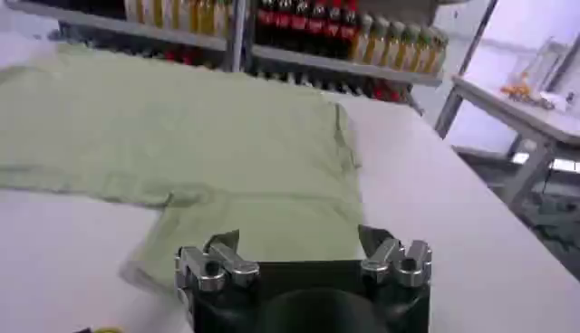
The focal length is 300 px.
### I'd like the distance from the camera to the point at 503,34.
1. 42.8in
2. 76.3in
2. 76.3in

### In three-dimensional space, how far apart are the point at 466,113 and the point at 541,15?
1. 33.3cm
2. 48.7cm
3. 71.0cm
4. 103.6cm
3. 71.0cm

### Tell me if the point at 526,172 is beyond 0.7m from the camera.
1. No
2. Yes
2. Yes

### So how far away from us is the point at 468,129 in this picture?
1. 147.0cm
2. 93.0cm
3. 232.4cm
3. 232.4cm

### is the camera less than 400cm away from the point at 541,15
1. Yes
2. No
1. Yes

